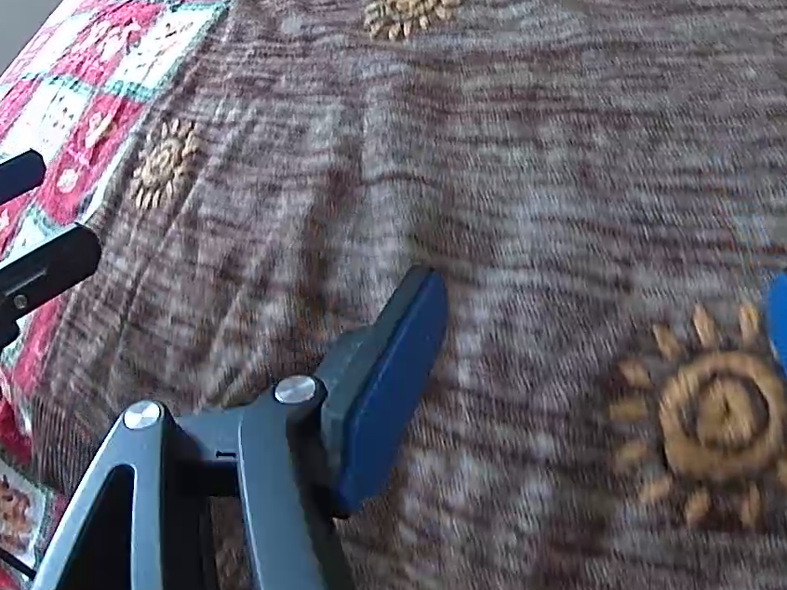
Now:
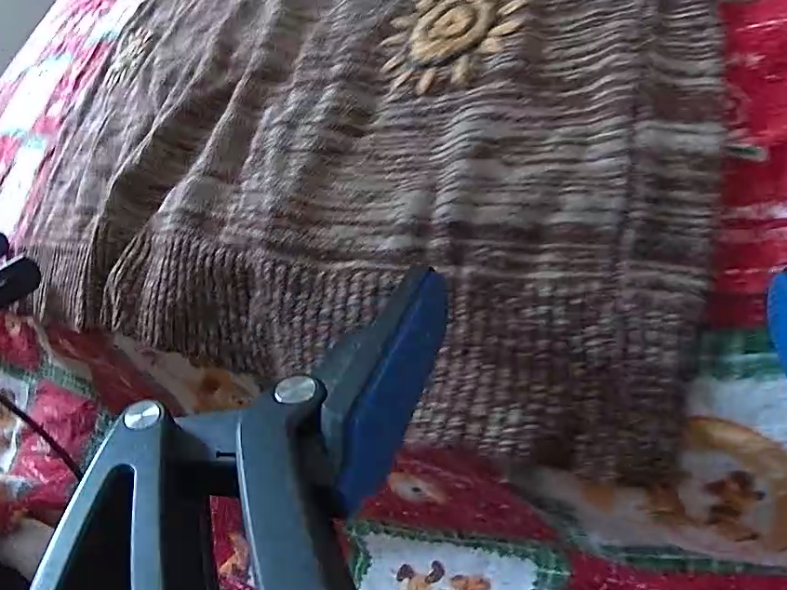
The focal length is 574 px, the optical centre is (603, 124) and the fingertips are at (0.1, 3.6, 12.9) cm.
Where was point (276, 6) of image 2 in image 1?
[400, 235]
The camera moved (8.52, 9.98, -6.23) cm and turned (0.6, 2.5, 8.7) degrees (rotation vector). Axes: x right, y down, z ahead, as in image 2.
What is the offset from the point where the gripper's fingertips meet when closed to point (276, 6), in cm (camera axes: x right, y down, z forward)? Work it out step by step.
In image 1: (400, 235)
Lens distortion: too large to triangulate
Depth ≈ 22.6 cm
Right of the camera ≈ -14.9 cm
Down from the camera ≈ -5.3 cm
Offset = (right, down, depth) - fingertips = (-14.9, -5.3, 22.6) - (0.1, 3.6, 12.9) = (-15.0, -8.9, 9.7) cm
Between the fingers? no
